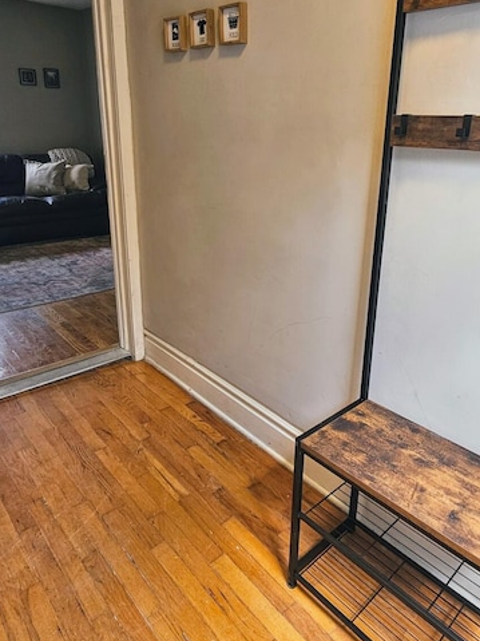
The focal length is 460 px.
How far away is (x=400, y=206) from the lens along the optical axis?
4.05 feet

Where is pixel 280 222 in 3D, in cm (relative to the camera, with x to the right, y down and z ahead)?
(16, -37, 167)

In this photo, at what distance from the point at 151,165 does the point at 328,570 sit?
1.89 meters

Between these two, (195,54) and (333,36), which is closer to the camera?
(333,36)

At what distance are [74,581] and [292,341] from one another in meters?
1.01

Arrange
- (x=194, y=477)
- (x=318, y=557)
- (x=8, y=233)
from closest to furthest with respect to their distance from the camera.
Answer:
(x=318, y=557)
(x=194, y=477)
(x=8, y=233)

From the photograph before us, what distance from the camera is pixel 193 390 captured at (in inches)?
96.5

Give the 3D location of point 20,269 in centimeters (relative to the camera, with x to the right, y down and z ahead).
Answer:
(-200, -52, 449)

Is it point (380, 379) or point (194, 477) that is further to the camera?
point (194, 477)

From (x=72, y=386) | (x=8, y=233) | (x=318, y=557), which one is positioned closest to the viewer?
(x=318, y=557)

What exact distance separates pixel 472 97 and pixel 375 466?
0.96 metres

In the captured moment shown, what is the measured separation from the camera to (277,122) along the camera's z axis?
154cm

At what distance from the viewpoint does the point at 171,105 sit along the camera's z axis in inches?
79.7

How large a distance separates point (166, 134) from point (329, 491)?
170 cm

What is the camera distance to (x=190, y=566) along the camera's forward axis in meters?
1.58

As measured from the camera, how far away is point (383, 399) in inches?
57.3

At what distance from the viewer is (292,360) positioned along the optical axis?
1.81m

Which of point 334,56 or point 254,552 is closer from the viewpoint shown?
point 334,56

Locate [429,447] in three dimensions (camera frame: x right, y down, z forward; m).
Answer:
(0.53, 0.34, 1.27)

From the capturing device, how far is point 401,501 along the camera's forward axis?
1.10m

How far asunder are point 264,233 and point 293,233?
16 cm

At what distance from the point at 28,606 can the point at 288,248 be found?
4.38 ft

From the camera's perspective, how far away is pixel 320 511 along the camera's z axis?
175cm
